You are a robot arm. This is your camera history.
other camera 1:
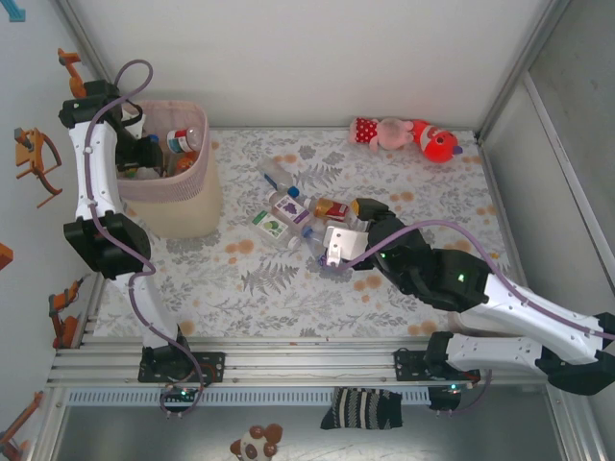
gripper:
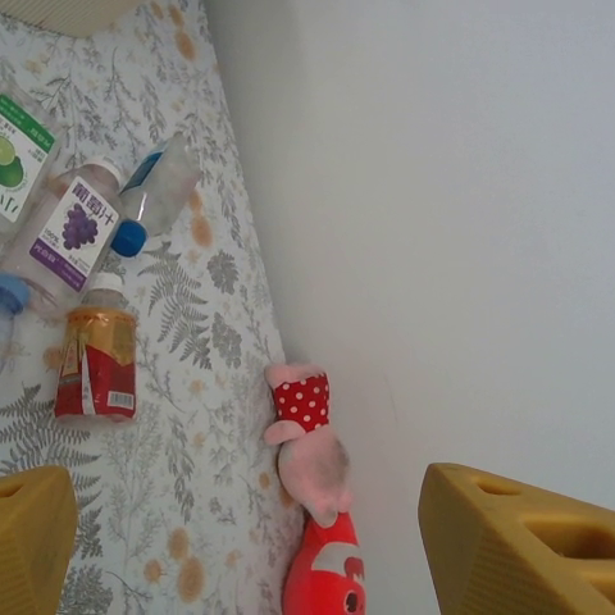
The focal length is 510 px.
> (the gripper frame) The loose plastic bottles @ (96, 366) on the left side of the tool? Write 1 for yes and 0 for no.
1
